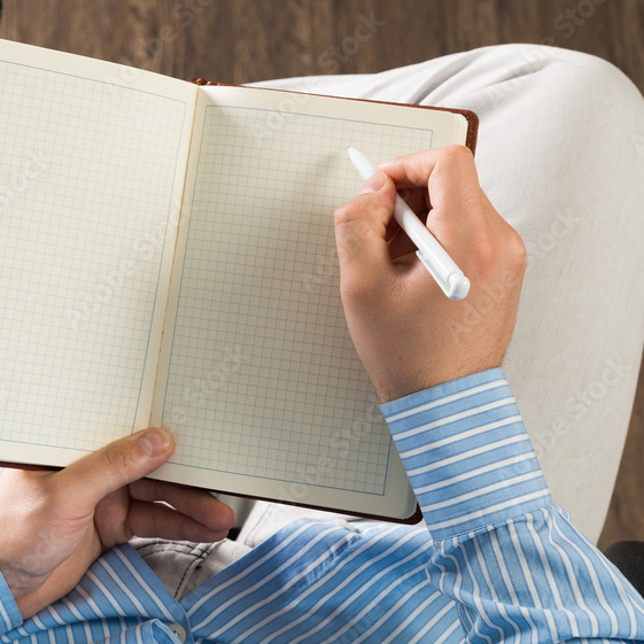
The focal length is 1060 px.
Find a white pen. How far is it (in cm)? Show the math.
Location: (420, 239)
Edge pixels: (350, 147), (464, 296)
Span in pixels = √((464 − 350)² + (296 − 147)²) = 188 px
Physical span ≈ 8.2 cm
Depth = focal length × physical span ÷ span in pixels = 1060 × 8.2 ÷ 188 = 46.2 cm
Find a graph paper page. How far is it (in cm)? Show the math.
Location: (278, 301)
Edge pixels: (271, 497), (285, 94)
Span in pixels = √((285 − 271)² + (497 − 94)²) = 403 px
Physical span ≈ 20.2 cm
Depth = focal length × physical span ÷ span in pixels = 1060 × 20.2 ÷ 403 = 53.1 cm
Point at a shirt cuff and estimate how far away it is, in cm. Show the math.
Location: (466, 455)
Edge pixels: (429, 388), (503, 521)
Span in pixels = √((503 − 429)² + (521 − 388)²) = 152 px
Physical span ≈ 7.0 cm
Depth = focal length × physical span ÷ span in pixels = 1060 × 7.0 ÷ 152 = 48.8 cm
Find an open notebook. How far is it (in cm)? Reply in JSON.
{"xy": [136, 277], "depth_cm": 52.4}
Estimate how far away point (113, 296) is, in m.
0.521
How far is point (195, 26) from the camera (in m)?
1.073
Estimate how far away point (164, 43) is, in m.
1.067
